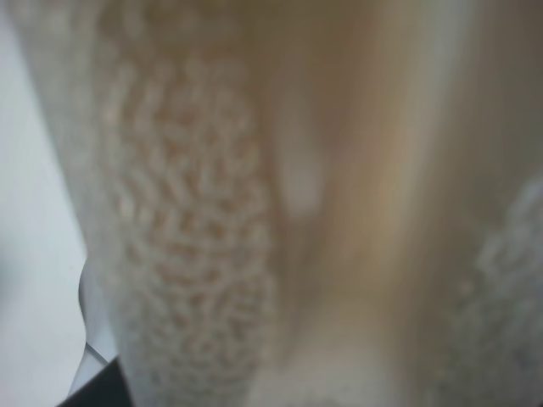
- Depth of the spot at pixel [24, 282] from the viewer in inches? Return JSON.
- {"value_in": 9.2}
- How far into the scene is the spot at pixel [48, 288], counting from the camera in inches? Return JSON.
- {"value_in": 9.8}
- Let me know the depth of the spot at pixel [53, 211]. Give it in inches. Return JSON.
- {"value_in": 9.0}
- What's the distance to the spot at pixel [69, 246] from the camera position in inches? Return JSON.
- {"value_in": 9.7}
